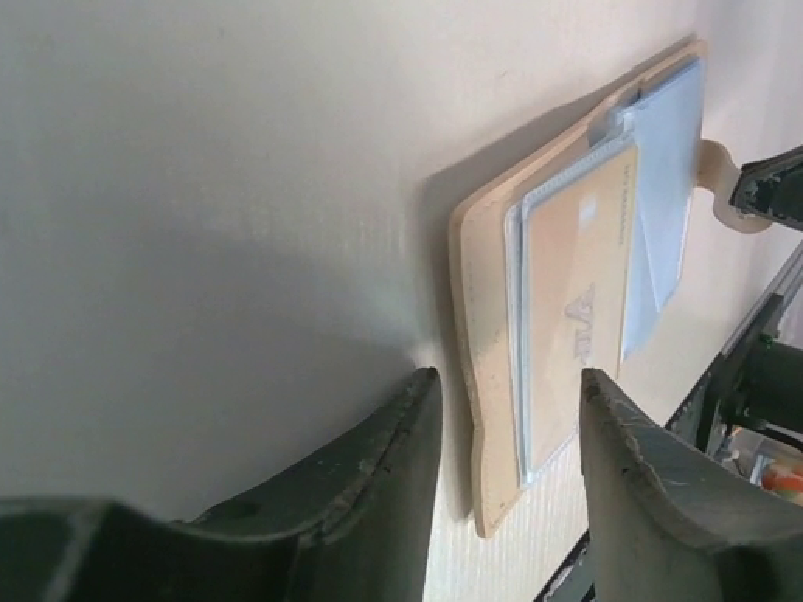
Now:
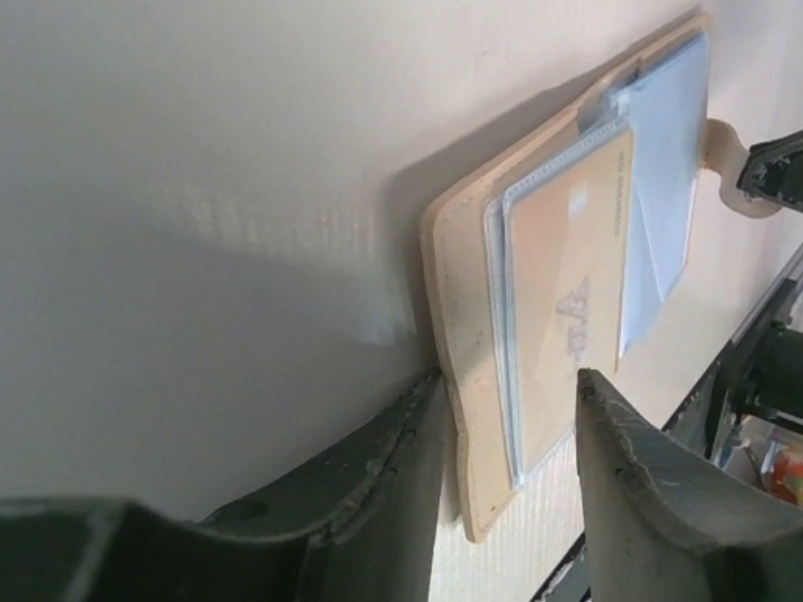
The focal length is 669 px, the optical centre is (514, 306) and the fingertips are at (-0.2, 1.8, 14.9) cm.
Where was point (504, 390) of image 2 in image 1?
[516, 388]
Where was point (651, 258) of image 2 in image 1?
[650, 268]
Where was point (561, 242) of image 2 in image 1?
[571, 249]
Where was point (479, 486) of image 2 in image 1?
[491, 481]
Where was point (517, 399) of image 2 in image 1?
[528, 398]
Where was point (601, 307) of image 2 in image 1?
[605, 314]
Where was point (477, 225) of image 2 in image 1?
[498, 228]
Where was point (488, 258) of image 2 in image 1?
[507, 260]
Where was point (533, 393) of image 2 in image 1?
[542, 393]
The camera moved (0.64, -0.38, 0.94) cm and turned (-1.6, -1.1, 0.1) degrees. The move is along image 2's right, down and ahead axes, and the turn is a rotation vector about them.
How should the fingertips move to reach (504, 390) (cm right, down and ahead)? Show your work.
Same point in image 1: (516, 388)
Lens distortion: small
Without the rotation = (516, 388) rotated by (1.6, 1.1, -0.1) degrees = (529, 369)
Parallax in x = 529 - 504 = 25 px
Pixels from centre = 529 - 514 = 15 px
Depth = (focal length * move right - pixels from centre * move ahead) / parallax = (669 * 0.64 - 15 * 0.94) / 25 = (428.16 - 14.1) / 25 = 414.06 / 25 = 16.6 cm
Right of the camera = (x - centre x) * depth / focal length = (504 - 514) * 16.6 / 669 = -0.2 cm
Down from the camera = (y - centre y) * depth / focal length = (390 - 306) * 16.6 / 669 = 2.1 cm
Offset = (right, down, depth) - fingertips = (-0.2, 2.1, 16.6) - (-0.2, 1.8, 14.9) = (0.0, 0.3, 1.7) cm
Would closing now pinch that exact spot? maybe
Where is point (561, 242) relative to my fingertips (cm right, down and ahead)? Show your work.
Same point in image 1: (571, 249)
Lens distortion: small
Without the rotation = (571, 249) rotated by (1.6, 1.1, -0.1) degrees = (584, 230)
Parallax in x = 584 - 561 = 23 px
Pixels from centre = 584 - 514 = 70 px
Depth = (focal length * move right - pixels from centre * move ahead) / parallax = (669 * 0.64 - 70 * 0.94) / 23 = (428.16 - 65.8) / 23 = 362.36 / 23 = 15.8 cm
Right of the camera = (x - centre x) * depth / focal length = (561 - 514) * 15.8 / 669 = 1.1 cm
Down from the camera = (y - centre y) * depth / focal length = (242 - 306) * 15.8 / 669 = -1.5 cm
Offset = (right, down, depth) - fingertips = (1.1, -1.5, 15.8) - (-0.2, 1.8, 14.9) = (1.3, -3.3, 0.9) cm
Would closing now pinch that exact spot? no
